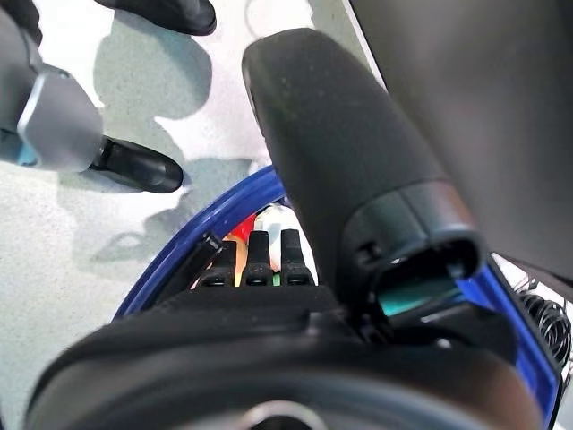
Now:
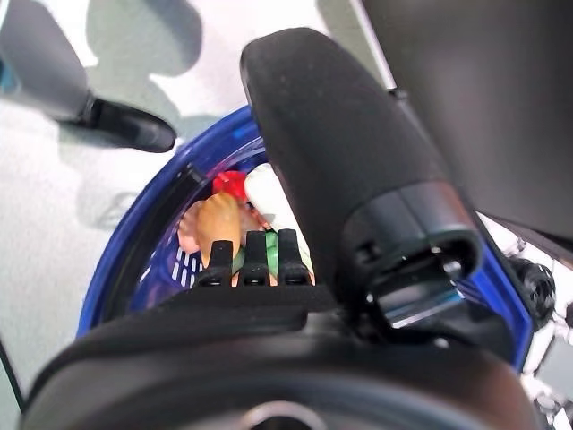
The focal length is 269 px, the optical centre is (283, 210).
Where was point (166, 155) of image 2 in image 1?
[174, 195]
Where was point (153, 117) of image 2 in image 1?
[163, 157]
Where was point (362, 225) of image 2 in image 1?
on the gripper
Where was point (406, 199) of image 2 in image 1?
on the gripper
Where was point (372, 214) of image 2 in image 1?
on the gripper
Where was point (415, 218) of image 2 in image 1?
on the gripper
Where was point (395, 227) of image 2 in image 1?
on the gripper
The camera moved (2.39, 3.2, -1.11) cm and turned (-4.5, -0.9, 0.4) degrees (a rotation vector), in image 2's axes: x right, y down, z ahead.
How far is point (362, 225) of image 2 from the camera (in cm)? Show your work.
Match in image 1: it moves with the camera, so can't triangulate
Depth ~ 5.0 cm
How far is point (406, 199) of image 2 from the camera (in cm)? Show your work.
Match in image 1: it moves with the camera, so can't triangulate
Depth ~ 5.0 cm
